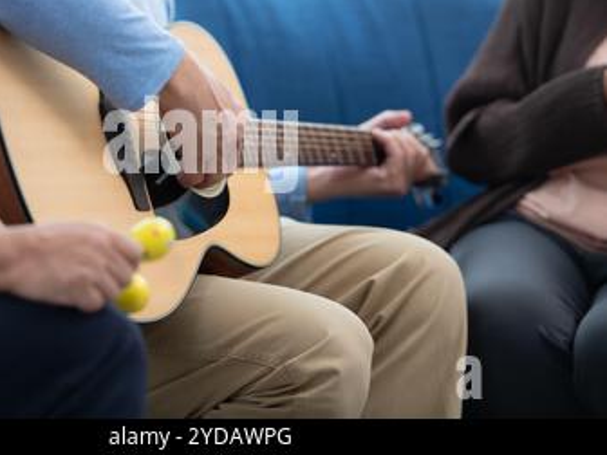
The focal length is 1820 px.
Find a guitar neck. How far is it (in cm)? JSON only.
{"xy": [308, 145], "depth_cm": 285.8}
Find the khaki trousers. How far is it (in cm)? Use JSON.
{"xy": [318, 331], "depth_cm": 231.0}
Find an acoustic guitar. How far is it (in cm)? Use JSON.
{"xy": [69, 150], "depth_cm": 232.1}
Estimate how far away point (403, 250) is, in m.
2.632
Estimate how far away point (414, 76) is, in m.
3.332
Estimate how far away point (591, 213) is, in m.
2.810
